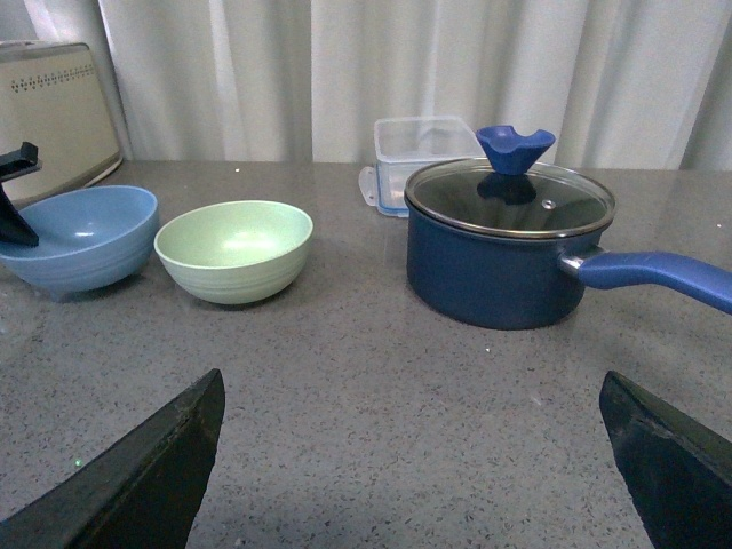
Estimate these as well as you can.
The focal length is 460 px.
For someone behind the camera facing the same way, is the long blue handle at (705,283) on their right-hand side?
yes
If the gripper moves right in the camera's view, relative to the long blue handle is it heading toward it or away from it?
toward it
